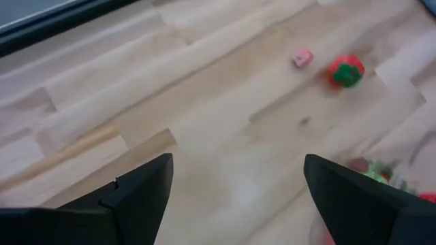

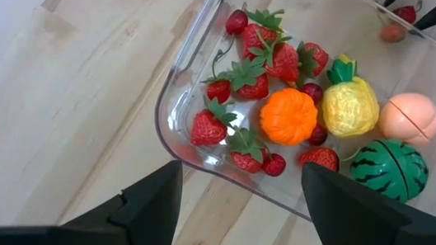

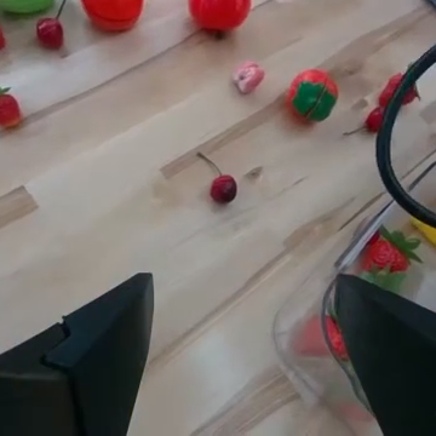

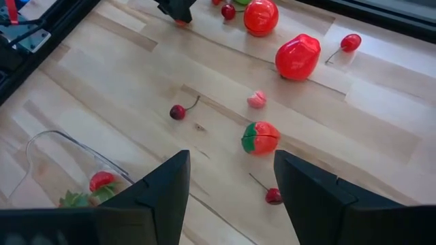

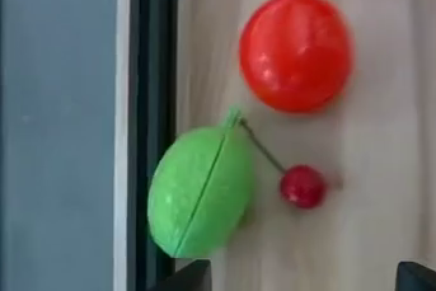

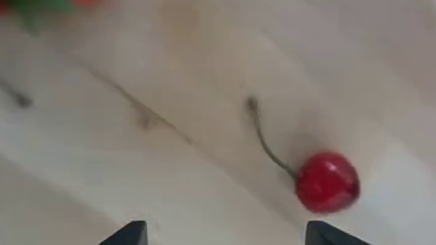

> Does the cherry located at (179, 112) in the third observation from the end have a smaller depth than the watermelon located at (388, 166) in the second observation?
no
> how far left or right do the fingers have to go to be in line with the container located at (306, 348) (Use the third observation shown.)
right 65mm
